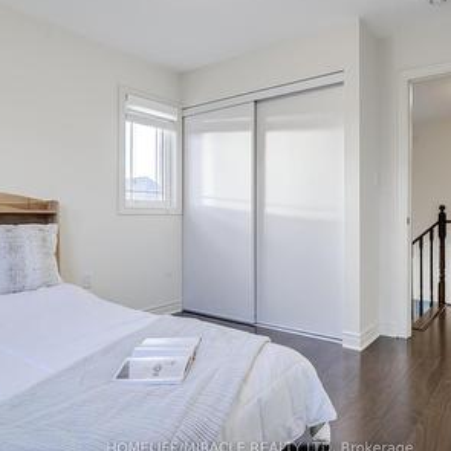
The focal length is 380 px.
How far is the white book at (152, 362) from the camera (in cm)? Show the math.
Edges: (114, 378), (200, 338)
Physical size ≈ 29.7 cm
Size in the image = √((200 - 114)² + (378 - 338)²) = 95 px
Depth = focal length · physical size / size in the image = 380 · 29.7 / 95 = 118.8 cm
